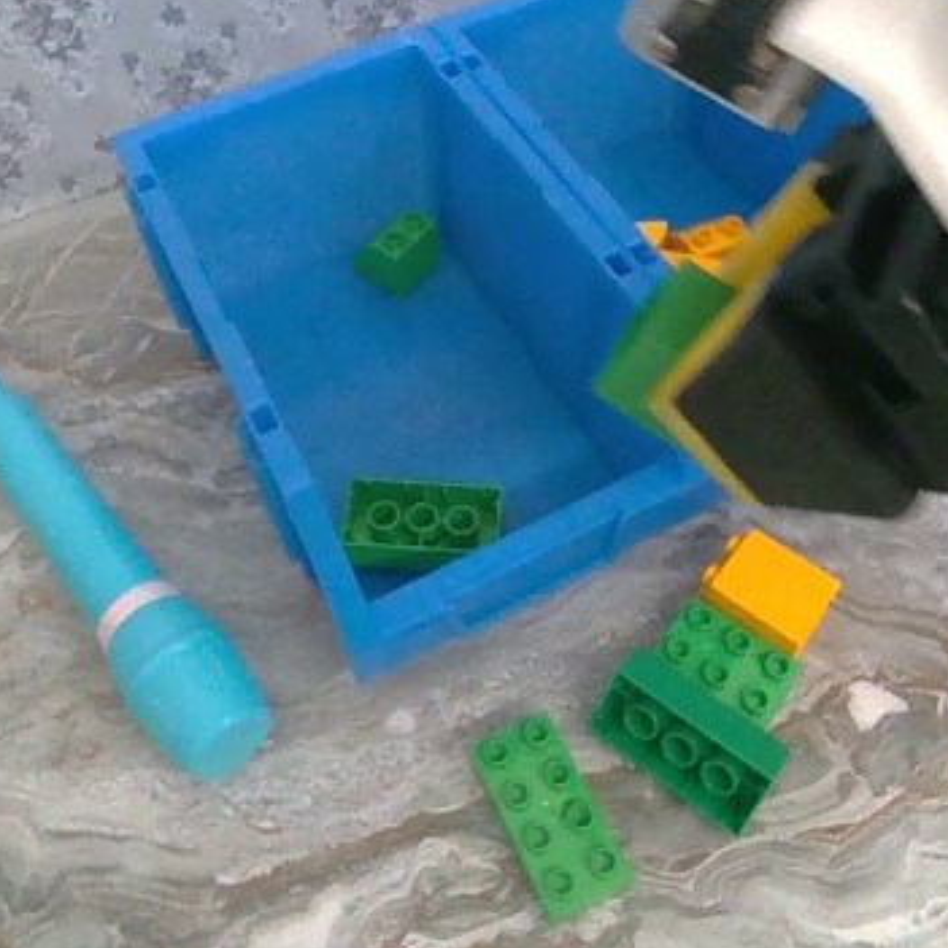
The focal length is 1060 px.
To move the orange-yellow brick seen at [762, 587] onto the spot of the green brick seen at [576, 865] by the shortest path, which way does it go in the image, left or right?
left
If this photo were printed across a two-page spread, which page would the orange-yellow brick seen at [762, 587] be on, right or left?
right
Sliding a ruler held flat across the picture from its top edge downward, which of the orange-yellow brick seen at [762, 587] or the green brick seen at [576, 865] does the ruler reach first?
the orange-yellow brick
